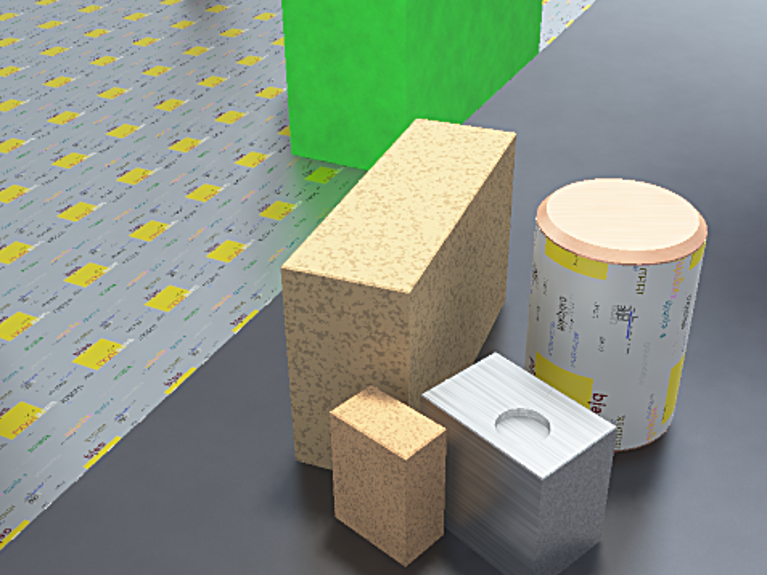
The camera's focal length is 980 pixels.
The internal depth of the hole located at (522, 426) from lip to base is 0.4 cm.
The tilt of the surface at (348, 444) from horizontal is 90 deg.
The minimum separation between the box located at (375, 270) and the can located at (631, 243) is 3.1 cm.
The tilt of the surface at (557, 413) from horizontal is 1 deg.
